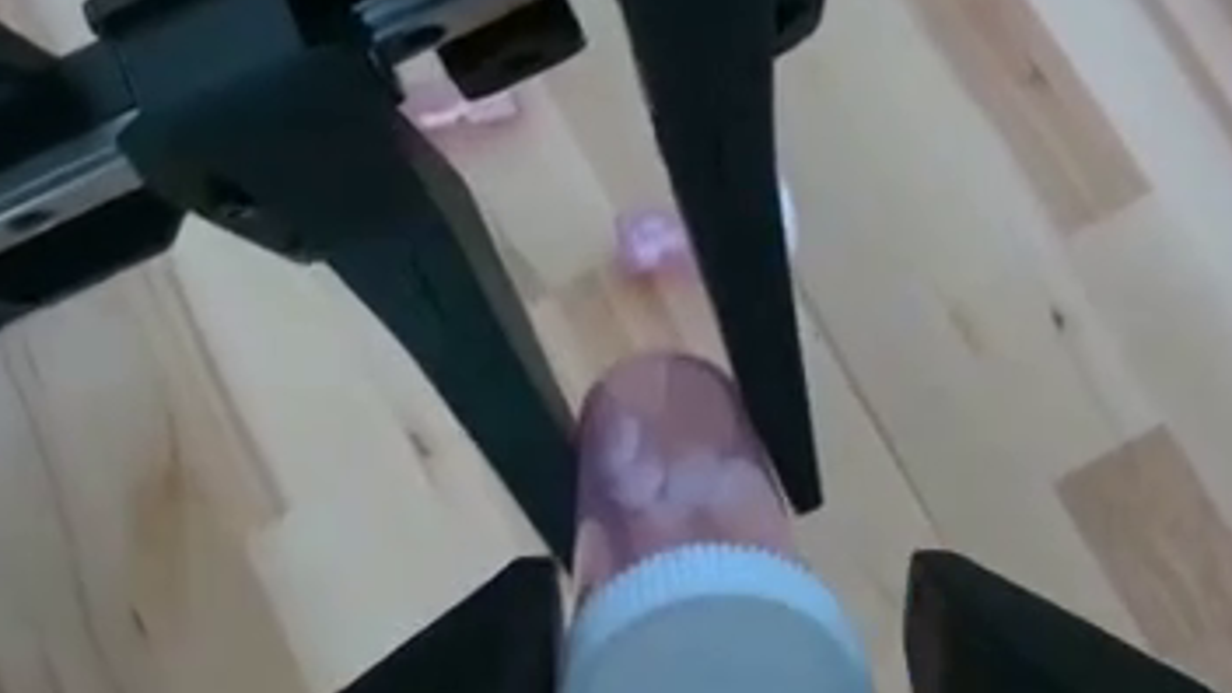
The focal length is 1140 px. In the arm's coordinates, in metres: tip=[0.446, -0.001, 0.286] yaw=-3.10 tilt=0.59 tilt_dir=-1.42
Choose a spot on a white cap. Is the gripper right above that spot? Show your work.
White cap: pixel (719, 687)
Going straight down, the gripper lands at: (736, 607)
Error right in the picture ≈ -0.001 m
Error up in the picture ≈ -0.007 m
Picture right, in the arm's axes = (cos(yaw), sin(yaw)) = (cos(-3.10), sin(-3.10)) = (-0.999, -0.042)
Picture up, in the arm's axes = (-sin(yaw), cos(yaw)) = (0.042, -0.999)
Move = error right * picture right + error up * picture up = -0.001 * (-0.999, -0.042) + (-0.007) * (0.042, -0.999) = (0.001, 0.007) m
New position = tip + move = (0.446, -0.001) + (0.001, 0.007) = (0.447, 0.006) m
Length of the move = sqrt(0.001^2 + 0.007^2) = 0.007 m
Lined up (within 0.02 m)? 0.007 < 0.02, so yes
